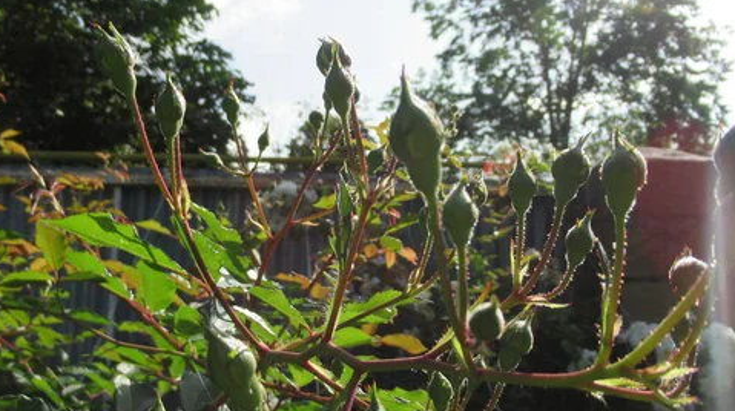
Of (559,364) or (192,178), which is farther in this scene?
(192,178)

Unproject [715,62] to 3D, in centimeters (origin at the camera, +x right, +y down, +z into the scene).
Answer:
(661, -273, 1508)

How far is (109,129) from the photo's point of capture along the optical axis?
36.4 ft

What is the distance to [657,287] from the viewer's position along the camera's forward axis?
279 centimetres

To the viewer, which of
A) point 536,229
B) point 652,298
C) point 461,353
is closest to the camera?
point 461,353

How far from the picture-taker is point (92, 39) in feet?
36.8

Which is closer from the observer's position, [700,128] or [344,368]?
[344,368]

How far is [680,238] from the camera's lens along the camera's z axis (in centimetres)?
276

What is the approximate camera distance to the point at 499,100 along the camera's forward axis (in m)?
14.7

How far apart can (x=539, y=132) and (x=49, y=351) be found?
13.9m

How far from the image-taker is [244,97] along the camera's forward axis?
1081 cm

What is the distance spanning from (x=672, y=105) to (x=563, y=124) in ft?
7.06

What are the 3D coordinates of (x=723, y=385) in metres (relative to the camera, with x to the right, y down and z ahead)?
(1.04, 0.53, 2.33)

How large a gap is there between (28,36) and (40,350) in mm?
10963

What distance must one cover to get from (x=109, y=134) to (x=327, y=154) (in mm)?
10932

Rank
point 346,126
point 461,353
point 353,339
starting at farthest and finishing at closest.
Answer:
point 353,339 > point 346,126 > point 461,353

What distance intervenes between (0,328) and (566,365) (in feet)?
6.97

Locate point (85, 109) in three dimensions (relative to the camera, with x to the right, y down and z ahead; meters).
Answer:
(-4.10, -1.39, 11.20)

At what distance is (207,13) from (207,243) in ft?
40.7

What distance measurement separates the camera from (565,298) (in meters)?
3.32

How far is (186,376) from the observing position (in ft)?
2.78

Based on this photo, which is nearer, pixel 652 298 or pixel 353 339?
pixel 353 339

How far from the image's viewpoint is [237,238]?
765mm
